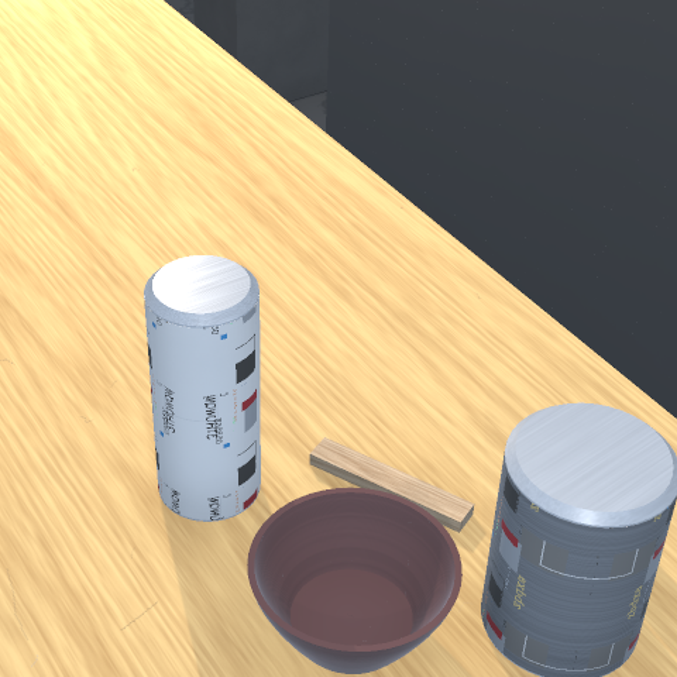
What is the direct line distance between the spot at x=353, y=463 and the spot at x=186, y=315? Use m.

Approx. 0.15 m

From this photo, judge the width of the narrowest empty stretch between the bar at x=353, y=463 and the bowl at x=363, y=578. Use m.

Approx. 0.04 m

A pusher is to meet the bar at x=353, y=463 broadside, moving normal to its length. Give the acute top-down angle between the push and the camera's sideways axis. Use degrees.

Approx. 60 deg

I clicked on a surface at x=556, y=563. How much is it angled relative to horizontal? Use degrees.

Approx. 90 deg

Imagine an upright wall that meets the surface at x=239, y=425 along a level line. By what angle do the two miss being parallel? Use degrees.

Approx. 0 deg

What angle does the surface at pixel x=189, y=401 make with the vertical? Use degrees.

Approx. 0 deg

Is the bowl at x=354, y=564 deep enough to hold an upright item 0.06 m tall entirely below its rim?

No

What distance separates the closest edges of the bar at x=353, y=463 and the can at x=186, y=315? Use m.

Approx. 0.03 m

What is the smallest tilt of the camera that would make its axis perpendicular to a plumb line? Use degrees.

Approx. 39 deg

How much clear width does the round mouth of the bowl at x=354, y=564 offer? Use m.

Approx. 0.09 m

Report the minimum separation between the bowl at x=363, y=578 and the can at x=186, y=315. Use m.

Approx. 0.04 m

